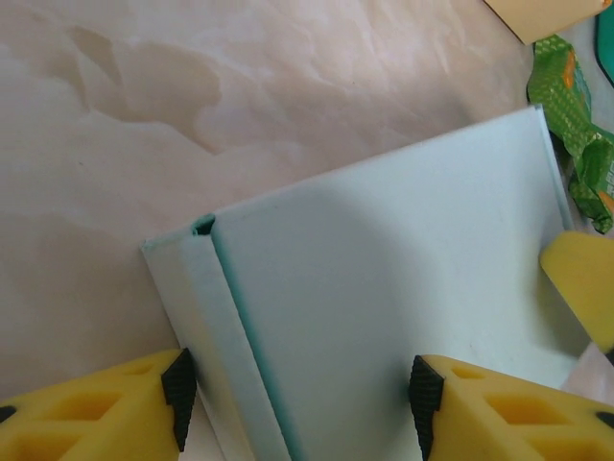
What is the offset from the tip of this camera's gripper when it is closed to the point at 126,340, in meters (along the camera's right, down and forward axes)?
(-0.045, -0.007, 0.001)

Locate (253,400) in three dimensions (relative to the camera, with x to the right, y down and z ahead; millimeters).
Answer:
(-9, 32, 72)

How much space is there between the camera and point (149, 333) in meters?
0.098

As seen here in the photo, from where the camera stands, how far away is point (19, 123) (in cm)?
8.6

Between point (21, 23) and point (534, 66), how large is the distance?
10.75 inches

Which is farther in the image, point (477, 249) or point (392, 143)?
point (392, 143)

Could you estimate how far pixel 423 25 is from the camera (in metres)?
0.178

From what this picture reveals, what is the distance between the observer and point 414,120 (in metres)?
0.169

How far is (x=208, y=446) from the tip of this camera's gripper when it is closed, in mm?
38

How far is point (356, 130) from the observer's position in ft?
0.483

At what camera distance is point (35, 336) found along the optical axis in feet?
0.276

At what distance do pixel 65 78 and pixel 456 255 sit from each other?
11.3 centimetres

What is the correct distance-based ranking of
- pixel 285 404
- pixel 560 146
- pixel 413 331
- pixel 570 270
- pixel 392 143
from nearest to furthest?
pixel 285 404
pixel 413 331
pixel 570 270
pixel 392 143
pixel 560 146

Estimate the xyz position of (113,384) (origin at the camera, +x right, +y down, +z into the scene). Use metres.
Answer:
(-0.036, 0.029, 0.072)

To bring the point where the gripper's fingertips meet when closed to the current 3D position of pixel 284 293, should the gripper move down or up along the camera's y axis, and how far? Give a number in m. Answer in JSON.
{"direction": "up", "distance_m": 0.022}

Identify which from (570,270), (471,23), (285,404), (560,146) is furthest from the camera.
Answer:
(560,146)

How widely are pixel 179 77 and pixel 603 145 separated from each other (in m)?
0.294

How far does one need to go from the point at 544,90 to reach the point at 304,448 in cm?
24.6

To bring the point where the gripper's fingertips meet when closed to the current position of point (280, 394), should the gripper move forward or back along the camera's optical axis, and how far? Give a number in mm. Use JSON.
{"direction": "back", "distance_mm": 19}

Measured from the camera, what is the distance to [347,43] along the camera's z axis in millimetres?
148

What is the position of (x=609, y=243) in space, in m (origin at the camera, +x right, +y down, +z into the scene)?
(0.098, 0.003, 0.118)

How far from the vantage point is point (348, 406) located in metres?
0.083

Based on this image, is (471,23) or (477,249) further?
(471,23)

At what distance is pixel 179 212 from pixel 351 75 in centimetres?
8.9

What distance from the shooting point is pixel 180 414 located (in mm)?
84

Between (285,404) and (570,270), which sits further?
(570,270)

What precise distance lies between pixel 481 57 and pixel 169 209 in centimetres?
19.3
